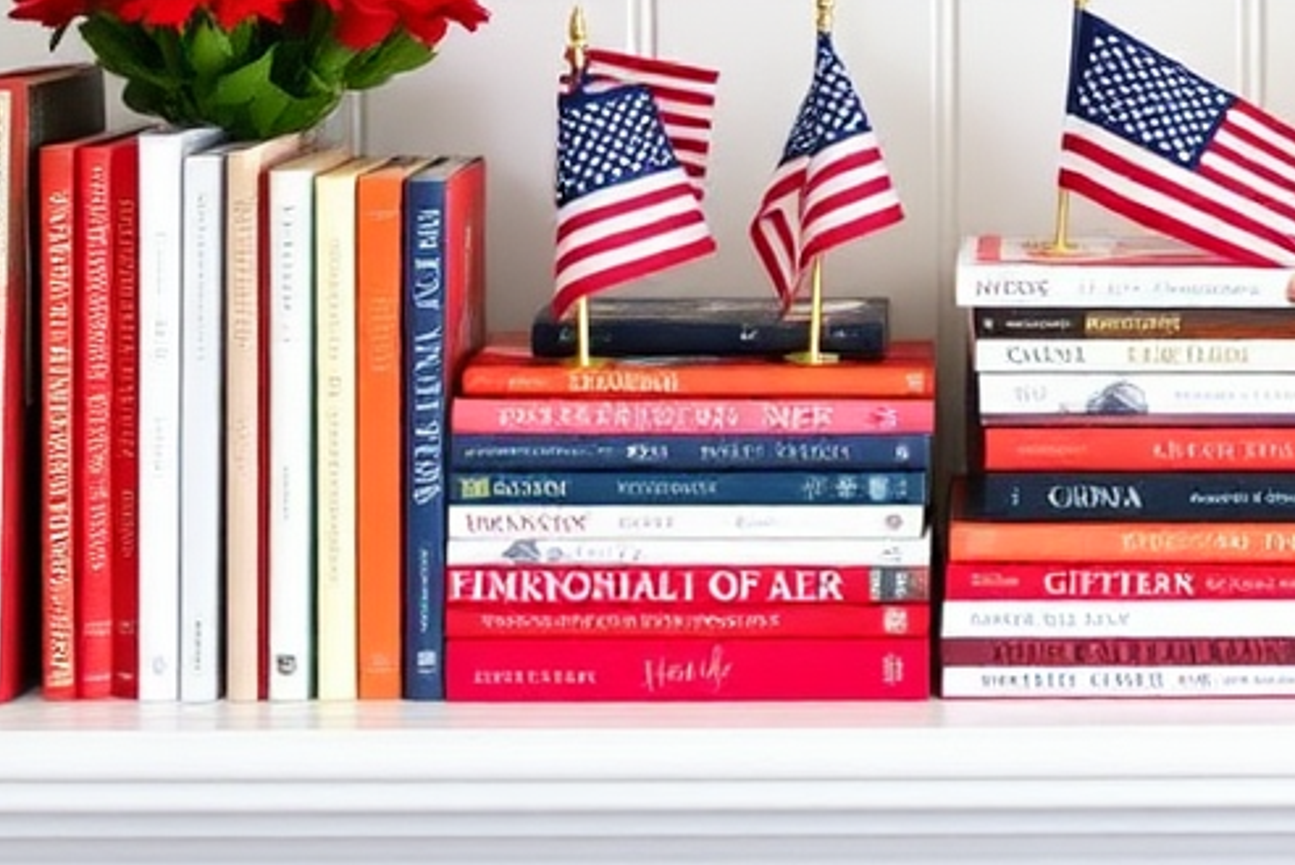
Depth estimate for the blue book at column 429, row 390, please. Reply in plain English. The blue book at column 429, row 390 lies at roughly 4.5 feet from the camera.
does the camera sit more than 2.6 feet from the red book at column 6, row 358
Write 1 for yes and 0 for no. 1
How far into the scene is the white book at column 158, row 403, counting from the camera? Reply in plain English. Measured from the camera, the white book at column 158, row 403 is 4.5 feet away.
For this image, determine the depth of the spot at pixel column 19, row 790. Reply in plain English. The z-distance from the camera to the spot at pixel column 19, row 790 is 4.2 feet.
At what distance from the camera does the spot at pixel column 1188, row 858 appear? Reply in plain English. The spot at pixel column 1188, row 858 appears at a camera distance of 4.3 feet.
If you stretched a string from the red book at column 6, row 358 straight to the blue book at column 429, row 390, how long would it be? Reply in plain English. Measured in 3D, the distance from the red book at column 6, row 358 to the blue book at column 429, row 390 is 0.4 feet.
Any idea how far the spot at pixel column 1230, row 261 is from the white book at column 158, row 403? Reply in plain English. A string stretched from the spot at pixel column 1230, row 261 to the white book at column 158, row 403 would measure 1.1 feet.
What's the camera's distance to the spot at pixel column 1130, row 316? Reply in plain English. From the viewpoint of this photo, the spot at pixel column 1130, row 316 is 4.5 feet away.
